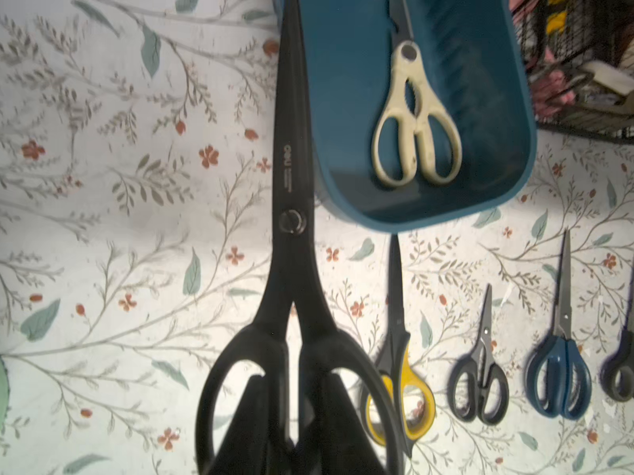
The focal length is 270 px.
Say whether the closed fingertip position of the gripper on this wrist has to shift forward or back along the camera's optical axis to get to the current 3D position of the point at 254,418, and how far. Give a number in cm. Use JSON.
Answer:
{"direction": "back", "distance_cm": 3.1}

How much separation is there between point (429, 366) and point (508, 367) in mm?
83

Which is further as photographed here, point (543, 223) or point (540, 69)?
point (543, 223)

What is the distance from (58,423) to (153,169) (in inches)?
7.53

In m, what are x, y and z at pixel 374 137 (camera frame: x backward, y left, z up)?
(-0.240, -0.049, 0.083)

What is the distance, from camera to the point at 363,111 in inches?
9.61

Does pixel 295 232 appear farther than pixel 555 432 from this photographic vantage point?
No

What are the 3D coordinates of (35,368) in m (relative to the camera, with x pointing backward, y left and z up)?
(-0.176, 0.208, -0.091)

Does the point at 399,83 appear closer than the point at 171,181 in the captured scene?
No

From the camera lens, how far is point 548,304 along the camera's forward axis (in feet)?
0.938

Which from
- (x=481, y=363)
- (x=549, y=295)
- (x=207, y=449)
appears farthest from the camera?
(x=549, y=295)

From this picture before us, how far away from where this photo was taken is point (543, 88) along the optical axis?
0.874ft

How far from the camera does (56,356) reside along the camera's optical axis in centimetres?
18.0

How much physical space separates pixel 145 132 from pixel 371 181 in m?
0.193

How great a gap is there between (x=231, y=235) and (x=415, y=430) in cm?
22.5

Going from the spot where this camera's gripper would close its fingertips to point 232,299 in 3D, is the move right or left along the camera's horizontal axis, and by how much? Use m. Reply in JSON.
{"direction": "left", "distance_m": 0.060}

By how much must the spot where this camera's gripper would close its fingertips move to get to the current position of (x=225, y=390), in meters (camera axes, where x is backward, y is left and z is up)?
(-0.113, 0.065, -0.065)

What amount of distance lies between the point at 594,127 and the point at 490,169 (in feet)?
0.510

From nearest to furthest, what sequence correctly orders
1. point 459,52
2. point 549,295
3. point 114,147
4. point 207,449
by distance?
1. point 207,449
2. point 114,147
3. point 459,52
4. point 549,295

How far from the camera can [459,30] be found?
230 mm

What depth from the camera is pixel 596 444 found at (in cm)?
29.1

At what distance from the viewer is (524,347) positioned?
10.92 inches

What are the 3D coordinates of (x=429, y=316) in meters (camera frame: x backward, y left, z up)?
(-0.254, -0.101, -0.067)

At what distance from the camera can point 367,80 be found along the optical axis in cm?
24.6

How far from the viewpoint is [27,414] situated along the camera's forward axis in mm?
174

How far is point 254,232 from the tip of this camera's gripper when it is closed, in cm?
14.3

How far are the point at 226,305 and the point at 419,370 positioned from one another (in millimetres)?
179
